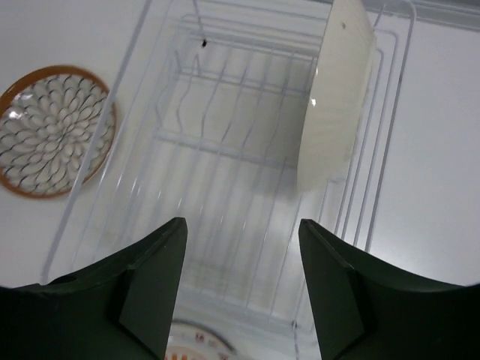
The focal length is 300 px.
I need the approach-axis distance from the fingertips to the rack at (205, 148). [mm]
235 millimeters.
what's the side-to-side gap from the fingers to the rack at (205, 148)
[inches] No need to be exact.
2 inches left.
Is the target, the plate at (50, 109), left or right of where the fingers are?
Left.
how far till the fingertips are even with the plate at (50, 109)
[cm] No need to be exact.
30 centimeters.
